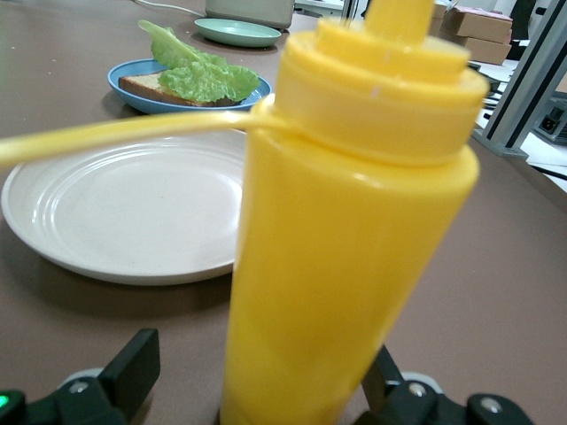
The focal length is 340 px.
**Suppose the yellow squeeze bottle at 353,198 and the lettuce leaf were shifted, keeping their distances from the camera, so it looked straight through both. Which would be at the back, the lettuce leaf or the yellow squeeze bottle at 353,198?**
the lettuce leaf

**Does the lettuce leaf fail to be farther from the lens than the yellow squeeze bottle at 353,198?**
no

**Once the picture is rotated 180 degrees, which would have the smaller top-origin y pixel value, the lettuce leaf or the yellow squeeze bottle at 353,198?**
the yellow squeeze bottle

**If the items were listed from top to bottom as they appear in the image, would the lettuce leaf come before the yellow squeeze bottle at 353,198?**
yes

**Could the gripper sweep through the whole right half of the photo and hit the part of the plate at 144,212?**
no

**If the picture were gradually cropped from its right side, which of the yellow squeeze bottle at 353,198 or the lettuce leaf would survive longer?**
the lettuce leaf

